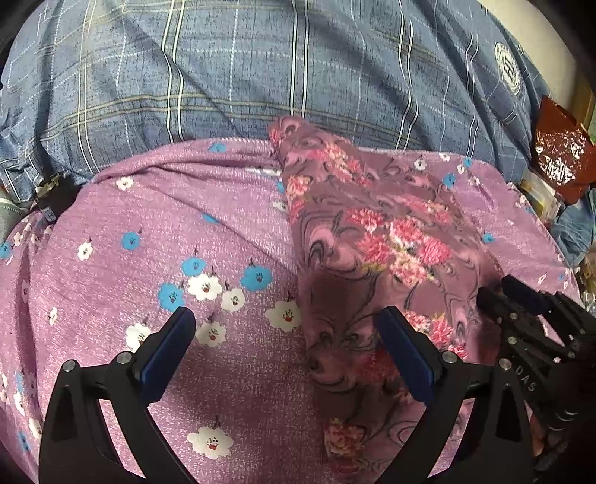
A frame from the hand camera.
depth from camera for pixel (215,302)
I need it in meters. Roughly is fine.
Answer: 0.14 meters
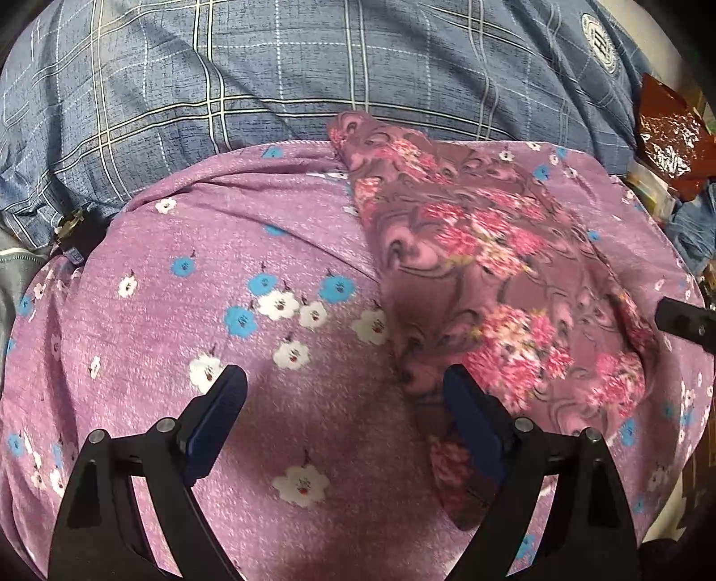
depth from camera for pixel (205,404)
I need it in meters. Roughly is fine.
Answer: 0.08 meters
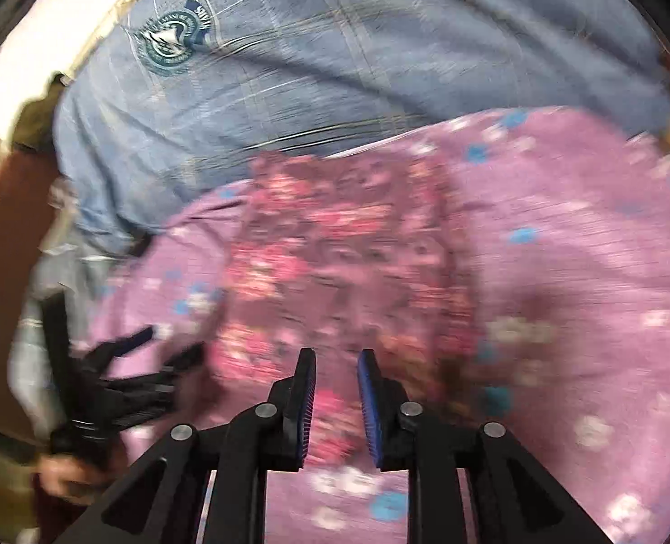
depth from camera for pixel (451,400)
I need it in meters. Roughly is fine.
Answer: 0.14 meters
